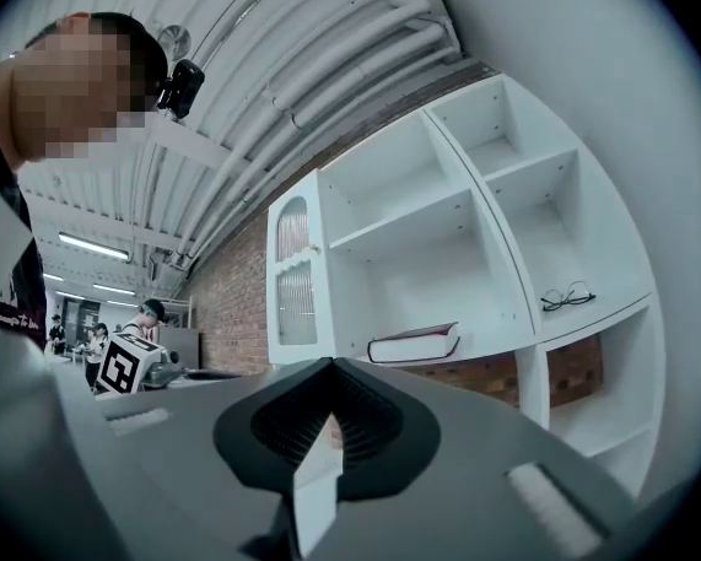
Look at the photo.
**Please tell me the depth of point (230, 232) as seen from the camera.
1. 6.4ft 2. 29.3ft 3. 10.6ft 4. 17.7ft**
1

**camera to point (311, 271) distance pls
1. 0.9ft 2. 1.7ft 3. 0.4ft**
2

**How much distance separates the camera from point (424, 120)?
1. 1.4ft 2. 3.4ft 3. 2.1ft 4. 0.9ft**
1

**Estimate how far from the lens point (192, 189) is.
1. 2.4ft 2. 5.2ft 3. 7.6ft 4. 3.5ft**
2

**Which is at less depth: point (448, 361) or point (185, 167)?
1. point (448, 361) 2. point (185, 167)**
1

**camera to point (254, 268) distance pls
1. 4.5ft 2. 2.2ft 3. 9.2ft 4. 18.7ft**
1

